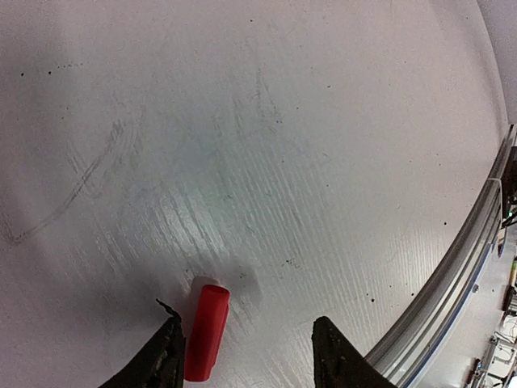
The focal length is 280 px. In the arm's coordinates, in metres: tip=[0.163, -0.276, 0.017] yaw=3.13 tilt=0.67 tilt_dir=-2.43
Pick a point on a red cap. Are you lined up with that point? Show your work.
Red cap: at (206, 331)
Spot straight below the gripper: (228, 308)
Offset right in the image ≈ -0.013 m
Offset up in the image ≈ -0.005 m
Image right, in the arm's axes = (cos(yaw), sin(yaw)) = (cos(3.13), sin(3.13)) = (-1.000, 0.012)
Image up, in the arm's axes = (-sin(yaw), cos(yaw)) = (-0.012, -1.000)
Move = offset right × image right + offset up × image up = -0.013 × (-1.000, 0.012) + (-0.005) × (-0.012, -1.000) = (0.013, 0.005) m
Target = tip + move = (0.163, -0.276) + (0.013, 0.005) = (0.176, -0.271) m
Length of the move = √(0.013² + 0.005²) = 0.014 m
Lined up (within 0.02 m)? 0.014 < 0.02, so yes
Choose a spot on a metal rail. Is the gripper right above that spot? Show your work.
Metal rail: at (436, 292)
Spot straight below the gripper: (228, 308)
Offset right in the image ≈ 0.204 m
Offset up in the image ≈ -0.047 m, ignoring height (the point only appears above the landing spot because of the viewpoint)
Image right, in the arm's axes = (cos(yaw), sin(yaw)) = (cos(3.13), sin(3.13)) = (-1.000, 0.012)
Image up, in the arm's axes = (-sin(yaw), cos(yaw)) = (-0.012, -1.000)
Move = offset right × image right + offset up × image up = 0.204 × (-1.000, 0.012) + (-0.047) × (-0.012, -1.000) = (-0.203, 0.049) m
Target = tip + move = (0.163, -0.276) + (-0.203, 0.049) = (-0.040, -0.227) m
Length of the move = √((-0.203)² + 0.049²) = 0.209 m
Lined up (within 0.02 m)? 0.209 ≥ 0.02, so no
